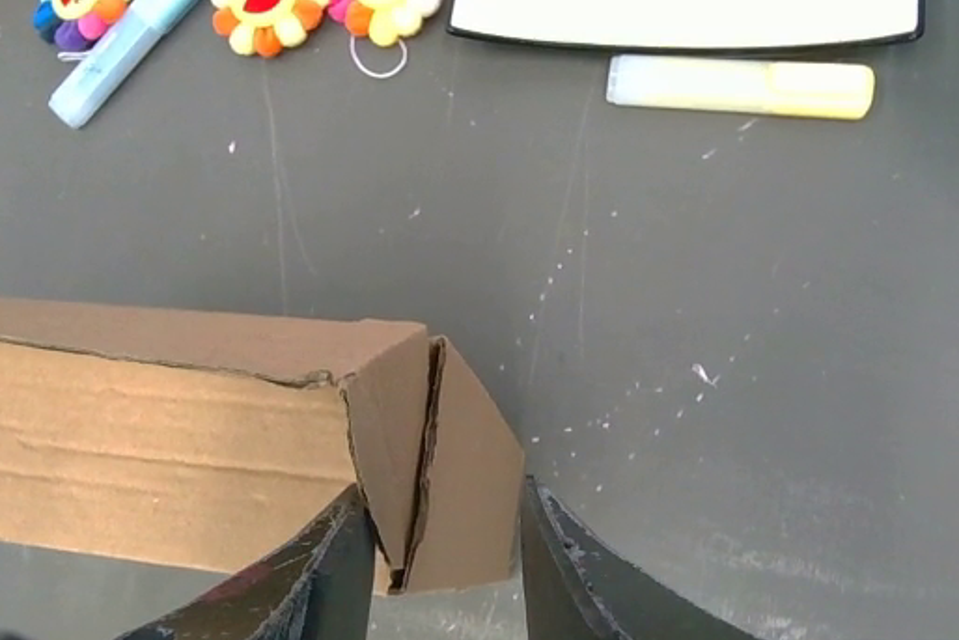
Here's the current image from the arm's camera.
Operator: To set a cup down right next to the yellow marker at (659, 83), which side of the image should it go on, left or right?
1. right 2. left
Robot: 1
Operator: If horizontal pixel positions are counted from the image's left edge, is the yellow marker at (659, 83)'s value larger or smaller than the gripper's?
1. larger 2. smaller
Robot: 1
